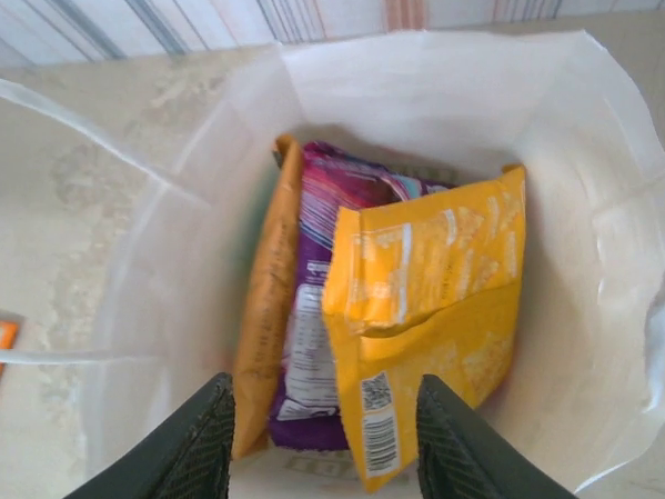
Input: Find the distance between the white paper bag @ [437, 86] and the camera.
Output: about 0.193 metres
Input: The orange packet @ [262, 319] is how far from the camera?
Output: about 0.227 metres
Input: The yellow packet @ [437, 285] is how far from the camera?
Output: about 0.197 metres
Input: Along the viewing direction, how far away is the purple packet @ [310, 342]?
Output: about 0.222 metres
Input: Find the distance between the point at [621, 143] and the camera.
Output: about 0.158 metres
